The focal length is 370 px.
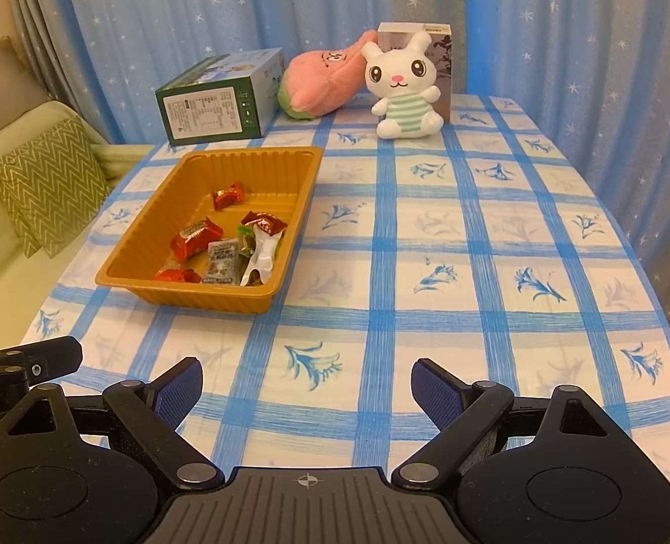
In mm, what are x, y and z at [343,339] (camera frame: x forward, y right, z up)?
(362, 9, -65)

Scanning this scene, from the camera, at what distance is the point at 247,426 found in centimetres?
30.3

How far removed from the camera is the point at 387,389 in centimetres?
32.1

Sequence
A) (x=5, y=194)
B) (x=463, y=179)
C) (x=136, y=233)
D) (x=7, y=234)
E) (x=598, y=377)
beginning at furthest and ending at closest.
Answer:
(x=7, y=234)
(x=5, y=194)
(x=463, y=179)
(x=136, y=233)
(x=598, y=377)

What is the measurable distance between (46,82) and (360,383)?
5.594ft

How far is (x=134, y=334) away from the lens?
0.38m

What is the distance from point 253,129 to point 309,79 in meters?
0.14

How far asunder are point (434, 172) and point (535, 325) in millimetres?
291

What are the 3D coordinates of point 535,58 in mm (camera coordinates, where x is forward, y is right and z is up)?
(687, 474, 489)

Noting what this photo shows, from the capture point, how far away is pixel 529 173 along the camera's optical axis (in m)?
0.54

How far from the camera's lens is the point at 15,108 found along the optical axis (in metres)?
0.94

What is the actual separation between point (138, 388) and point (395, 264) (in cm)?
36.3

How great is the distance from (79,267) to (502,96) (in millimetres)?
948

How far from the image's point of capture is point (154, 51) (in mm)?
1004

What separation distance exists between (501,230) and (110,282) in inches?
18.22

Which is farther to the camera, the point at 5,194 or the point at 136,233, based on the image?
the point at 5,194

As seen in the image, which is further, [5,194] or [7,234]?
[7,234]

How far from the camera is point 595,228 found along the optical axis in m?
0.44

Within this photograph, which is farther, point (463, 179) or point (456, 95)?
point (456, 95)

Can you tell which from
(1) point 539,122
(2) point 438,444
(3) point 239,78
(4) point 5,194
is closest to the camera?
(2) point 438,444

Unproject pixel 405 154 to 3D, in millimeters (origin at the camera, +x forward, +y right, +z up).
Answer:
(590, 117, 190)

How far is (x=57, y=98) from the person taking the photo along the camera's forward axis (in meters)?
1.15

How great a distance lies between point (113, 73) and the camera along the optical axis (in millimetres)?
1093
